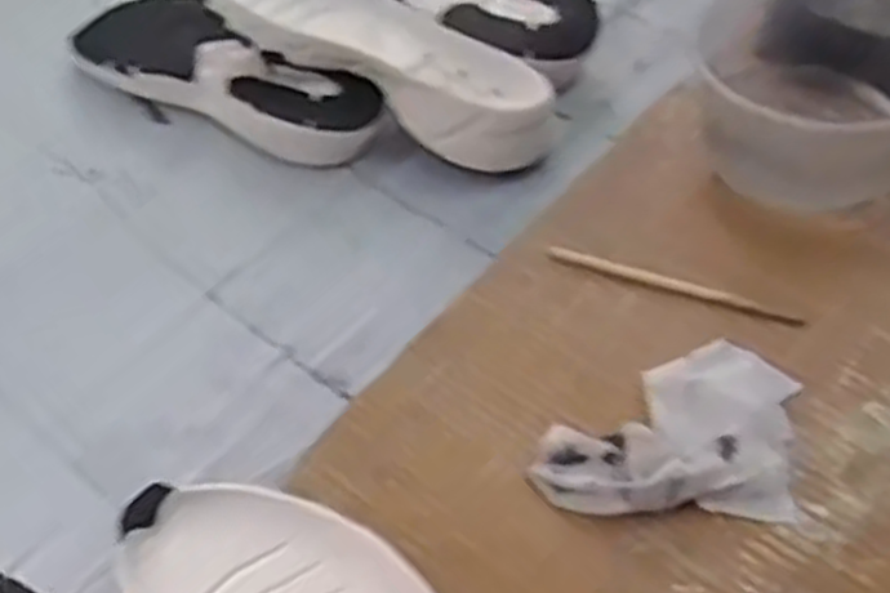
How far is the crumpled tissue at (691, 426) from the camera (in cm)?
47.3
